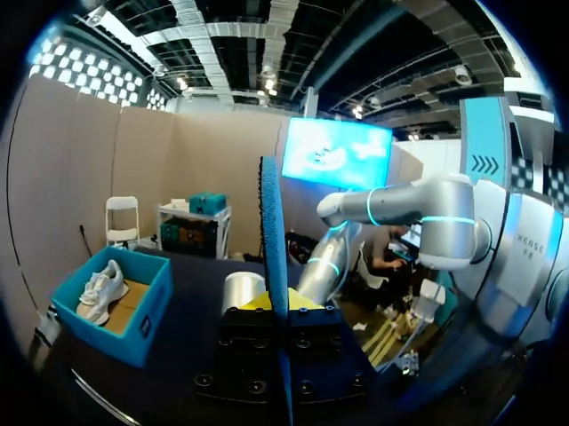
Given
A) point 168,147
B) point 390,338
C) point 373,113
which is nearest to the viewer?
point 390,338

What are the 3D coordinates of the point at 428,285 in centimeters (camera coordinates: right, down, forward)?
(155.0, 72.2, 145.5)

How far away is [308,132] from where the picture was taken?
5.527 ft

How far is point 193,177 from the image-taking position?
2145 millimetres

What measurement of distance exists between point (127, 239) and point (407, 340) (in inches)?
117.72

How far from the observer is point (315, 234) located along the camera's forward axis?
2224 millimetres

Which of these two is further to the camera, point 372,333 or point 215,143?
point 215,143

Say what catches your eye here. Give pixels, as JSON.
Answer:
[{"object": "insole", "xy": [274, 256]}]

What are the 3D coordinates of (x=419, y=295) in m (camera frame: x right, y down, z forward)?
(1.345, 0.777, 1.379)

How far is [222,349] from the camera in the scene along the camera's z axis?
0.063 metres

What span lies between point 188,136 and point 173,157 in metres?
0.331

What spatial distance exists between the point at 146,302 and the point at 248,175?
6.495ft

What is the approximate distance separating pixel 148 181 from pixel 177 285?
1.935m

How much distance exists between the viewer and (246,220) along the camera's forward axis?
2299 millimetres

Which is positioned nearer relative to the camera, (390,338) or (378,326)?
(390,338)

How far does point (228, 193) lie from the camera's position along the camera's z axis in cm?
222.1

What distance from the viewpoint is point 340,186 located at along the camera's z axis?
1.671m

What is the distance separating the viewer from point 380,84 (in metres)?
3.959
